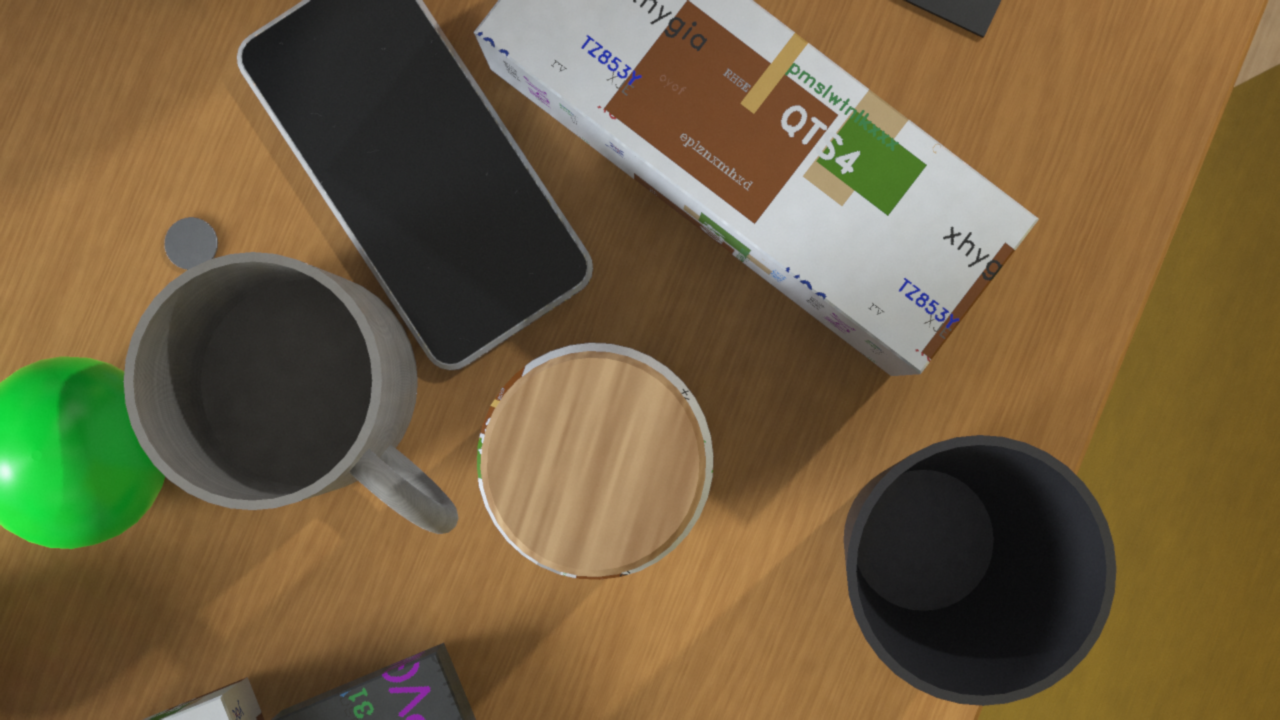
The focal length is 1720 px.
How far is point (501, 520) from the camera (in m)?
0.49
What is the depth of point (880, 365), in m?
0.62
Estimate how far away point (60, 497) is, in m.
0.57
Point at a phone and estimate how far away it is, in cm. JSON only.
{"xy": [417, 170], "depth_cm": 62.6}
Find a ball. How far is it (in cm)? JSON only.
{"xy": [71, 455], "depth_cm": 56.8}
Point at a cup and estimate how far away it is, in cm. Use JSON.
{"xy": [979, 569], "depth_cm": 62.8}
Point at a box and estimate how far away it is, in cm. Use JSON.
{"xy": [771, 159], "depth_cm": 56.8}
